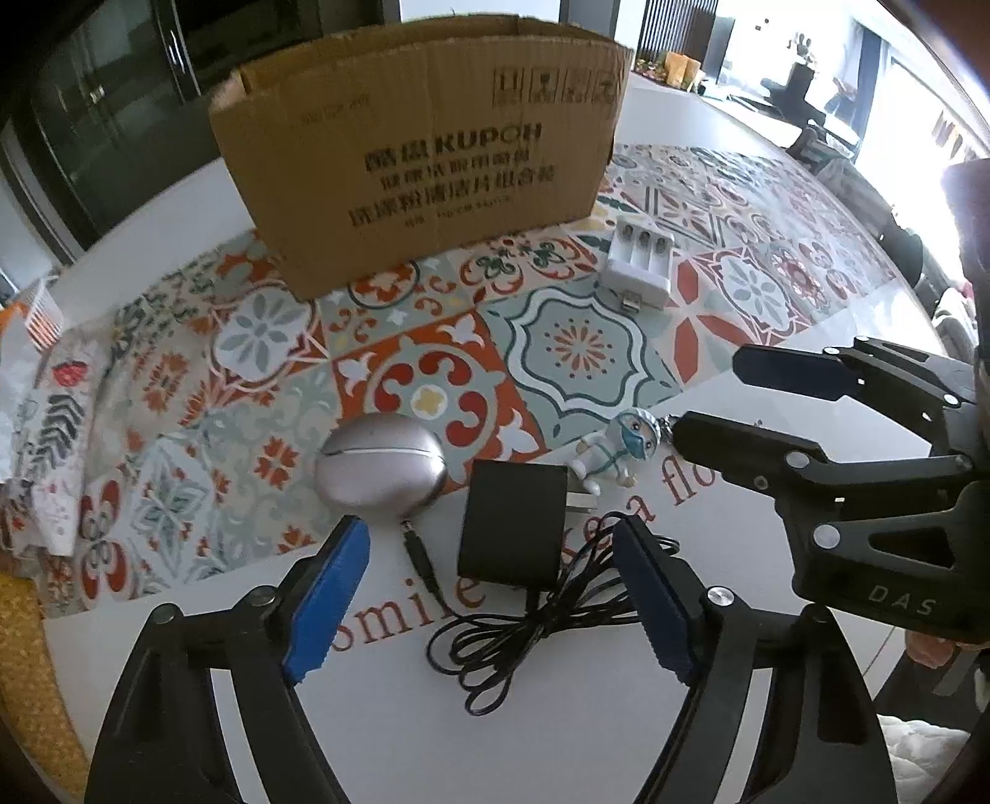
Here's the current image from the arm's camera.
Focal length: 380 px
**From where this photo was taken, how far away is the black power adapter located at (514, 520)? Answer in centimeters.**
14.7 centimeters.

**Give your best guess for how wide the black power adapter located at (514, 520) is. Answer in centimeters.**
4.0 centimeters.

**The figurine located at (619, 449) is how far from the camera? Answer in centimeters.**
16.9 centimeters.

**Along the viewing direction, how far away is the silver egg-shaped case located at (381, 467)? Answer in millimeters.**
155 millimeters.

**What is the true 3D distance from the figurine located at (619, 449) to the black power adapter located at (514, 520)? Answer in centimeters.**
6.1 centimeters.

